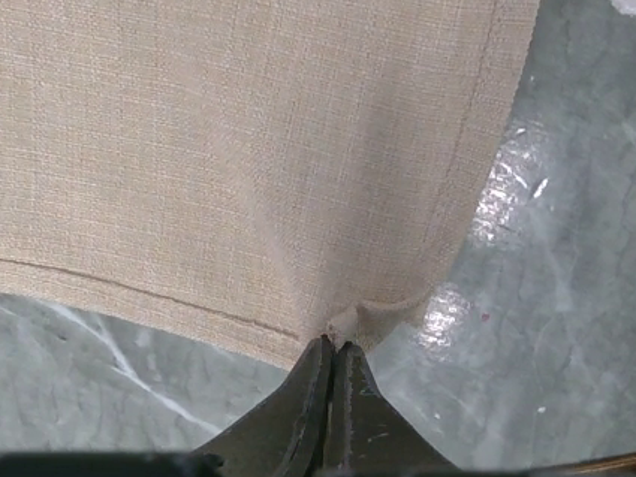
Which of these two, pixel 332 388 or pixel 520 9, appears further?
pixel 520 9

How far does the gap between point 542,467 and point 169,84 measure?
6.93 inches

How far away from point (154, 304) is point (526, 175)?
12.1 cm

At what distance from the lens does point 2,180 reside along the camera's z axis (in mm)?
183

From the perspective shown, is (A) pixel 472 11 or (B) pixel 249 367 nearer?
(A) pixel 472 11

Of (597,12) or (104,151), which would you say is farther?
(104,151)

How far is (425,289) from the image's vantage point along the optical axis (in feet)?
0.571

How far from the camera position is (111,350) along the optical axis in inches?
7.99

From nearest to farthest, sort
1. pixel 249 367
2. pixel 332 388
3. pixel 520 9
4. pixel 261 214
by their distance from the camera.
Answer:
pixel 332 388
pixel 520 9
pixel 261 214
pixel 249 367

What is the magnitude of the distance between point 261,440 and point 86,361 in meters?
0.142

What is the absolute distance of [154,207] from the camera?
18.0 cm

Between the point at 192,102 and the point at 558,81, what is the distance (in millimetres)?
101

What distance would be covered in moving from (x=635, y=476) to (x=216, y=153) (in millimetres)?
180

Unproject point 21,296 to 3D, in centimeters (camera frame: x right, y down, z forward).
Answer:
(-9.8, 2.0, 20.0)

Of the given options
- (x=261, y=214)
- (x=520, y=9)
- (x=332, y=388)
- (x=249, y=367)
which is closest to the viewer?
(x=332, y=388)

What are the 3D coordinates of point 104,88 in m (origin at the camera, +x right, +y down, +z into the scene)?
(-0.059, -0.041, 0.171)

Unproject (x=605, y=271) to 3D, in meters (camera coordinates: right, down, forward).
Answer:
(0.088, 0.010, 0.173)

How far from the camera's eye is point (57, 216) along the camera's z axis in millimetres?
184

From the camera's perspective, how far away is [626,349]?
0.592 ft

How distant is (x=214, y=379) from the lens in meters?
0.202

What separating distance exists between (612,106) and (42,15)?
0.156 meters

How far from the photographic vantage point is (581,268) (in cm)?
17.3

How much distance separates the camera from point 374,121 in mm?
161
